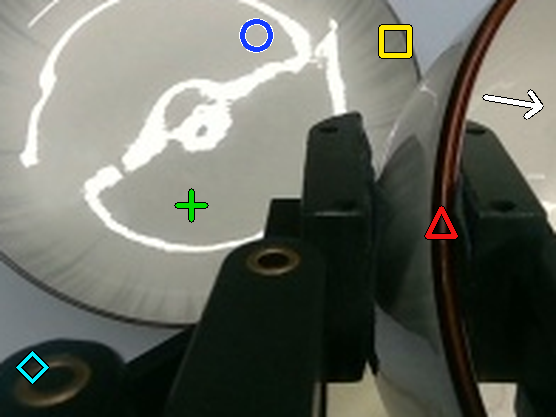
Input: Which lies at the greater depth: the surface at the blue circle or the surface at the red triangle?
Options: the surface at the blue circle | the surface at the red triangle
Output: the surface at the blue circle
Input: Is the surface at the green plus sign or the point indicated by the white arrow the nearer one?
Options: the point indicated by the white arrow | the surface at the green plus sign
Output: the point indicated by the white arrow
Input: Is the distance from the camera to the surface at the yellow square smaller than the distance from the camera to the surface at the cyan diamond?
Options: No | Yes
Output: No
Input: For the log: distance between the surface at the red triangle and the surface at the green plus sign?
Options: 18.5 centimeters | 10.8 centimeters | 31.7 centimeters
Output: 18.5 centimeters
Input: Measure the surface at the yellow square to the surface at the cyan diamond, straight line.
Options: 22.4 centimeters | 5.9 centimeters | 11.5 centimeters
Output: 22.4 centimeters
